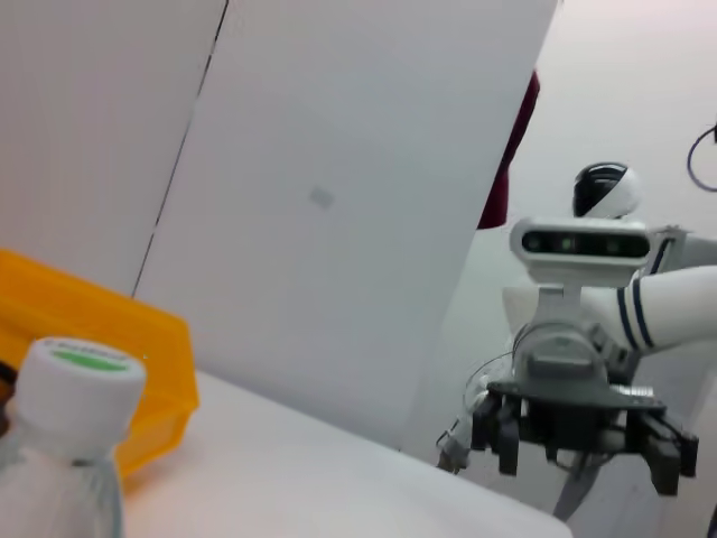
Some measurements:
Camera distance of point 422,446? Reply in plain English.
Answer:
The camera is separated from point 422,446 by 2.471 metres.
What is the depth value of point 345,223? Reply in plain English.
Answer:
The depth of point 345,223 is 0.859 metres.
Find the real distance, not the image one, between point 422,446 and point 594,508. Reply in plain English.
Answer:
The segment joining point 422,446 and point 594,508 has a length of 0.762 metres.
Is it point 594,508 or point 420,247 that's farther from the camera? Reply in plain English.
Answer:
Of point 594,508 and point 420,247, the more remote from the camera is point 594,508.
